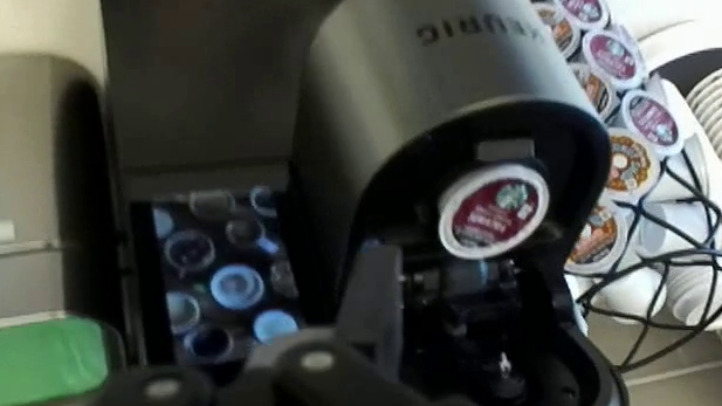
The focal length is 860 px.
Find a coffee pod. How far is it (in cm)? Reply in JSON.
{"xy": [494, 211], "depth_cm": 36.4}
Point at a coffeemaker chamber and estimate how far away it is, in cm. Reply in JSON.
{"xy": [571, 176], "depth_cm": 39.1}
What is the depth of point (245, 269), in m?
0.390
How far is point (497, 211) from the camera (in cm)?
36.4
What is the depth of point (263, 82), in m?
0.475
